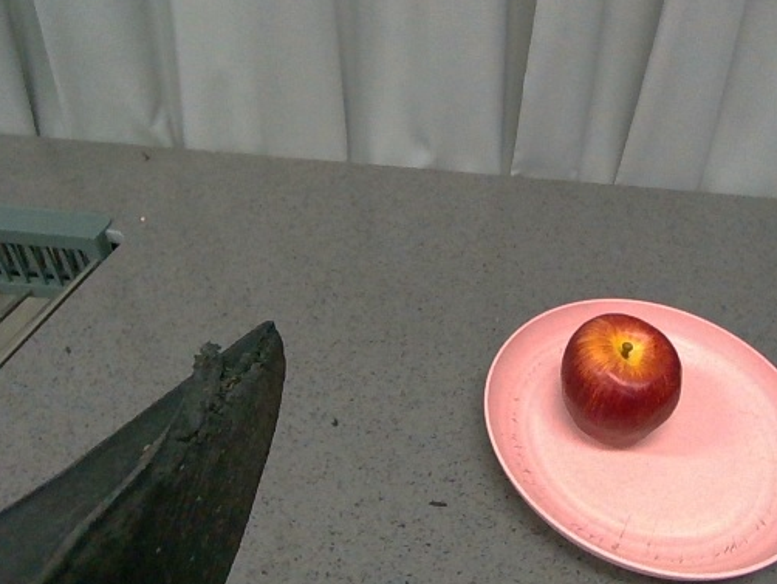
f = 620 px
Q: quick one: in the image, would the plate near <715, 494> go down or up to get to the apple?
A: up
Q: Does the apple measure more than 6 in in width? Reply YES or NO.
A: NO
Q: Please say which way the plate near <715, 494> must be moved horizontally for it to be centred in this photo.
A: left
